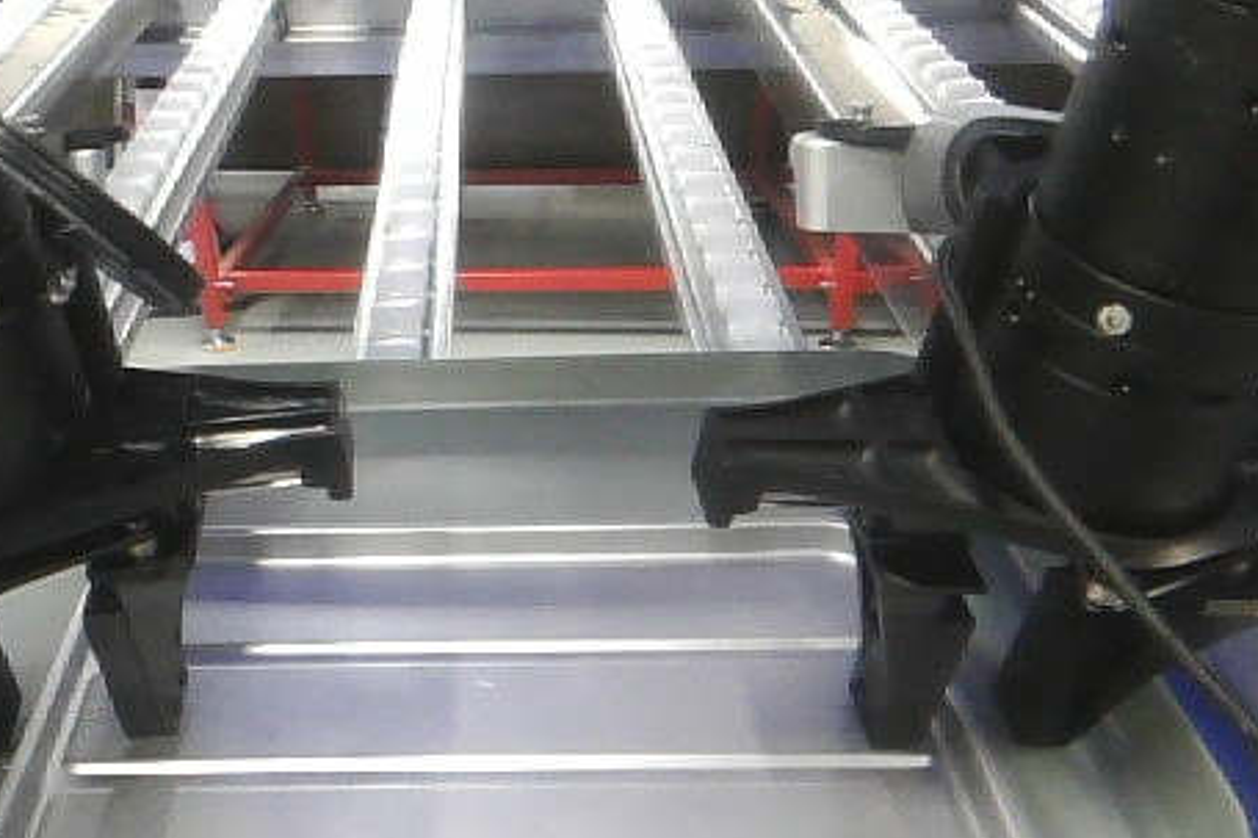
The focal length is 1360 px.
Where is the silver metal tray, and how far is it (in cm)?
(366, 720), 35.6 cm
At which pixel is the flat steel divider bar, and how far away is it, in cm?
(861, 81), 74.5 cm
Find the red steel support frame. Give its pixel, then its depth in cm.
(814, 236), 33.3 cm
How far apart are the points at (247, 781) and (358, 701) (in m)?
0.038
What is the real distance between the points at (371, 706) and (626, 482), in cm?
13.4
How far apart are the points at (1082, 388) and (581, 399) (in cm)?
24.7
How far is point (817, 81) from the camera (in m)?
0.751
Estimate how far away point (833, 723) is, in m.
0.350
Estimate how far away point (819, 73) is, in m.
0.762
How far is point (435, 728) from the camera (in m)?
0.352
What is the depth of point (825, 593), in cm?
39.4
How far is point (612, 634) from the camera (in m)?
0.382
